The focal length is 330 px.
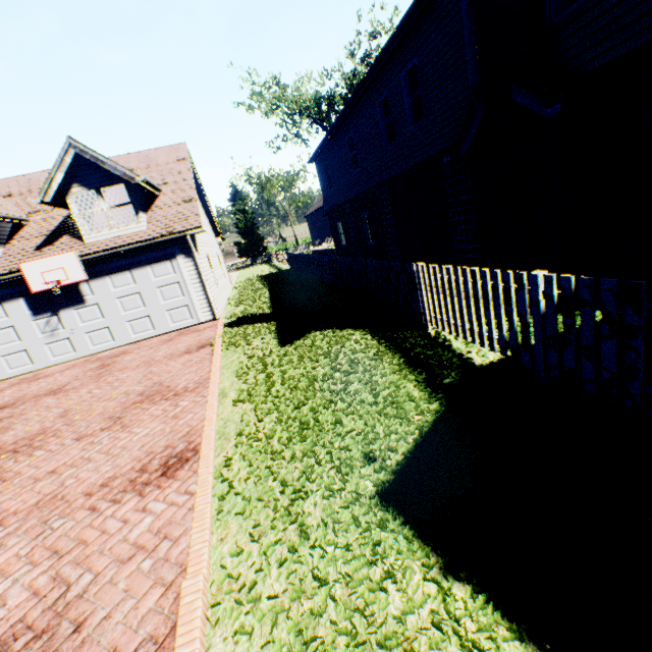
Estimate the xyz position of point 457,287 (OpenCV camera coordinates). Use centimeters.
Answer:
(208, -60, 513)

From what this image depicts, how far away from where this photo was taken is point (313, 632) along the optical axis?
2.42m

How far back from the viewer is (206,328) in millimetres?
12117

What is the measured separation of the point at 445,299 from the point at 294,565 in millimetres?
4388

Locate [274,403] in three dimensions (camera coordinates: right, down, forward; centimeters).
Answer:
(-83, 126, 525)

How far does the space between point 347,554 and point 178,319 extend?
1183 cm

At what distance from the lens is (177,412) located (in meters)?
6.02

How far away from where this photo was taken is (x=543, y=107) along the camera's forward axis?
534 cm

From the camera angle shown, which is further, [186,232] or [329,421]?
[186,232]

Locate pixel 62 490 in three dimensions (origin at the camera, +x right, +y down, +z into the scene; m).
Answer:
(-3.70, 2.31, 4.59)

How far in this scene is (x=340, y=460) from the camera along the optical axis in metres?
3.79

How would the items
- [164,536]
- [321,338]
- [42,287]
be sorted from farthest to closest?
1. [42,287]
2. [321,338]
3. [164,536]

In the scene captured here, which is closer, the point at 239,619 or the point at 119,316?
the point at 239,619

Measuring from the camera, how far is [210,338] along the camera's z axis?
10516 mm

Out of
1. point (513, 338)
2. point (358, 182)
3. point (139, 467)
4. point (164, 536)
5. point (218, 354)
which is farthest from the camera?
point (358, 182)

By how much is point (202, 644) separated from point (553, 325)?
4361mm

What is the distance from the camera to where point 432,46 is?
328 inches

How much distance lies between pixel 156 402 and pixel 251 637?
16.7 feet

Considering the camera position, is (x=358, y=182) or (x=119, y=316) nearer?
(x=119, y=316)

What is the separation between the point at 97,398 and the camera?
25.2 ft

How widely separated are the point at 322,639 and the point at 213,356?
6932mm

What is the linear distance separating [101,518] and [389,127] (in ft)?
47.9

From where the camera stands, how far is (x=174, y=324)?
42.1 ft
